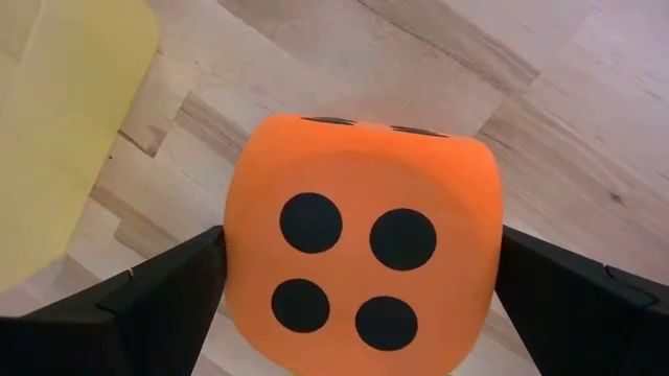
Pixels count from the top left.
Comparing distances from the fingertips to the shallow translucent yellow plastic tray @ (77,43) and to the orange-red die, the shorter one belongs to the orange-red die.
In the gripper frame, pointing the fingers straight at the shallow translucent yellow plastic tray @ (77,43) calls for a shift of 10.1 cm left and 6.2 cm up.
